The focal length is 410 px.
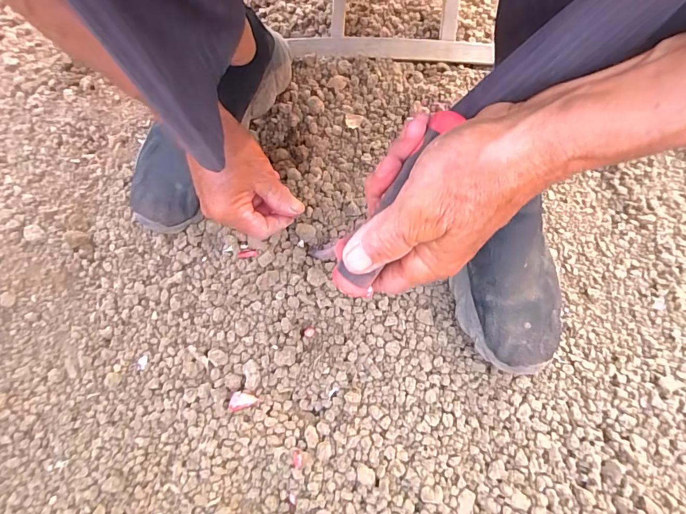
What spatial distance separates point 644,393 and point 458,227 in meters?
0.357

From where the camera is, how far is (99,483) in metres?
0.383

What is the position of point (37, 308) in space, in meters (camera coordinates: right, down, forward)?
(-0.322, 0.054, 0.429)

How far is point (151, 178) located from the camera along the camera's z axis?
0.430 meters

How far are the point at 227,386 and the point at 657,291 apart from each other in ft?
1.534

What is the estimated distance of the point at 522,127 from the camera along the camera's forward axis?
0.180m

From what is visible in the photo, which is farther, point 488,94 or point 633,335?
point 633,335

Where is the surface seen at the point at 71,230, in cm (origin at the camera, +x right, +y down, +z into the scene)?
(-30.0, -3.0, 45.1)

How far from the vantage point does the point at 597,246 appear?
465mm

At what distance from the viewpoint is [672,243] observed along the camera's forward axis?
0.454 m

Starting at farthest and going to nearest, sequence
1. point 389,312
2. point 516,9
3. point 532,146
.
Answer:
point 389,312 > point 516,9 > point 532,146

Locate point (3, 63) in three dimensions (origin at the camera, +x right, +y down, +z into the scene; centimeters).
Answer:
(-43.5, -24.8, 52.2)

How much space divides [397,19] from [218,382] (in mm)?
515

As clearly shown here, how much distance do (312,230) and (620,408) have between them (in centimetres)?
36.3

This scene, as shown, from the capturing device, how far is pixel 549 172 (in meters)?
0.184

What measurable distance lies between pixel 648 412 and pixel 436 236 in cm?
36.0

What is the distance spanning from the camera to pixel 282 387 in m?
0.413

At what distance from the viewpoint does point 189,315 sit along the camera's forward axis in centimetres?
43.6

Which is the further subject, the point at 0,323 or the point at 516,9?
the point at 0,323

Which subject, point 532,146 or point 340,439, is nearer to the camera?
point 532,146

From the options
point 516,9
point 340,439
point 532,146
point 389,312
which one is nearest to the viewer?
point 532,146

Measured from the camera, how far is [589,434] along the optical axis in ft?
1.312

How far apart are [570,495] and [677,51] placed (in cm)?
38.5
